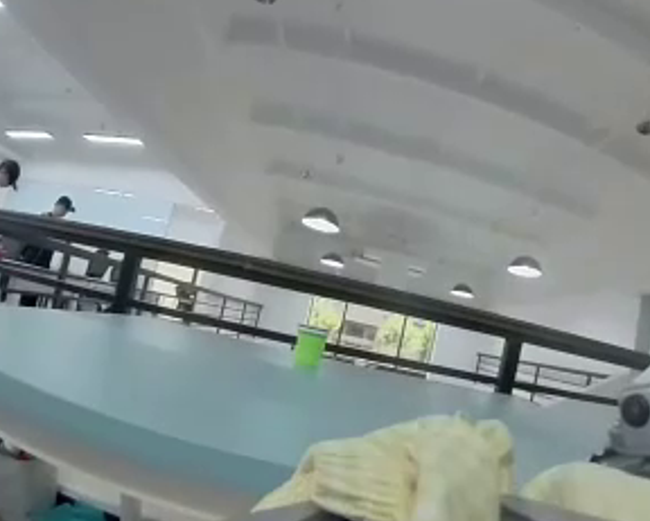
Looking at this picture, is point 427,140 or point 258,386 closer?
point 258,386

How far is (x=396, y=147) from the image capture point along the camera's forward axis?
5.009m

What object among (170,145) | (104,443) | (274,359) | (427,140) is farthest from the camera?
(427,140)

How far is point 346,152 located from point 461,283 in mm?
3868

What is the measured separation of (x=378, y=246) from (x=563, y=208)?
388.0cm

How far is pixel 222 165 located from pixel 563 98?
447.2cm

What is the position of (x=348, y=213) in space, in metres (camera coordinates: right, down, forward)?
(0.469, -0.978, 7.126)

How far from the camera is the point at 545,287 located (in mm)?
5777

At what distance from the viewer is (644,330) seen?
3325mm

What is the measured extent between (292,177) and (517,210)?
13.590 ft

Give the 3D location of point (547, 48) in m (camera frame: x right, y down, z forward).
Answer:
(1.954, -2.151, 2.650)

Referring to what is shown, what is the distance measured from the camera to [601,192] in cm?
413.7

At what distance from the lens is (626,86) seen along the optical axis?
248.3cm

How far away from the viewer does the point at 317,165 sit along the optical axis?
619.5cm

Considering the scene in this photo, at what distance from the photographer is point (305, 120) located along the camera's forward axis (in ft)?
17.061

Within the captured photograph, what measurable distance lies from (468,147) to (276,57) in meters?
2.796

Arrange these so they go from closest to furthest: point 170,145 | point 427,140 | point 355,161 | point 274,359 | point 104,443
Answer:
point 104,443 → point 274,359 → point 170,145 → point 427,140 → point 355,161

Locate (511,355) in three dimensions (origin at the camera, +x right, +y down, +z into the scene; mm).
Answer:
(679, 339, 1093)

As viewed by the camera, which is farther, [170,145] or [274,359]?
[170,145]

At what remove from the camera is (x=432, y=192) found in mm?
5910

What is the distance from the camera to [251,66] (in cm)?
431.5

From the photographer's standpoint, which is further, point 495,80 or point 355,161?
point 355,161

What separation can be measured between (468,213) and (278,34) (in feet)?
14.287
